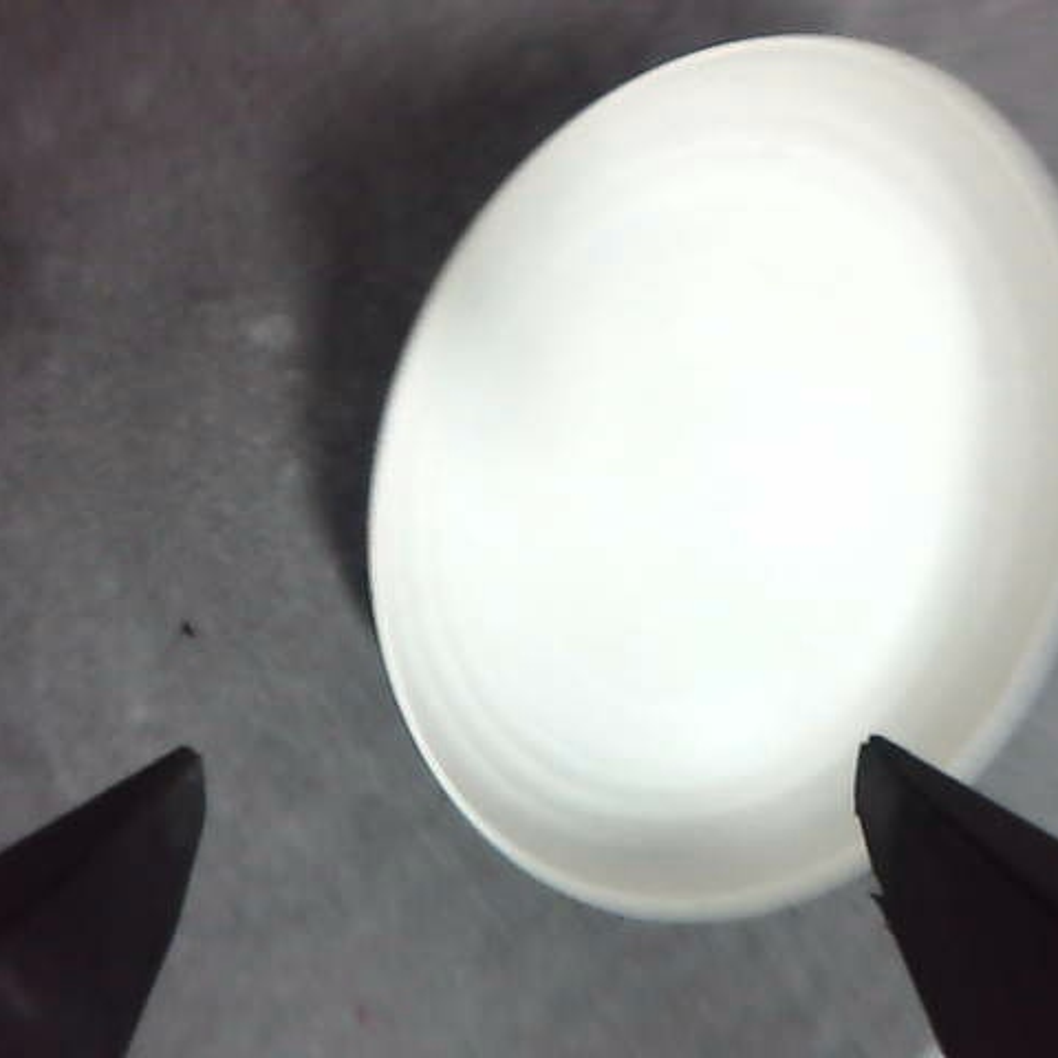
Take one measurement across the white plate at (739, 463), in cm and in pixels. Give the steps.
Physical size ~ 21.2 cm
Edge pixels: (567, 893), (914, 61)
Size in pixels = sqrt((914 - 567)**2 + (893 - 61)**2) = 901 px
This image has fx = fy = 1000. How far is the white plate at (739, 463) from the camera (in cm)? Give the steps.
Distance from the camera = focal length * physical size / size in pixels = 1000 * 21.2 / 901 = 23.5 cm
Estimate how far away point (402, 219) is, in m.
0.23
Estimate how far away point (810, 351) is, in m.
0.26
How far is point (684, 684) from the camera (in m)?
0.26
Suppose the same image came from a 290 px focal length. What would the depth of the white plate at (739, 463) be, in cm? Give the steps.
Distance from the camera = focal length * physical size / size in pixels = 290 * 21.2 / 901 = 6.8 cm
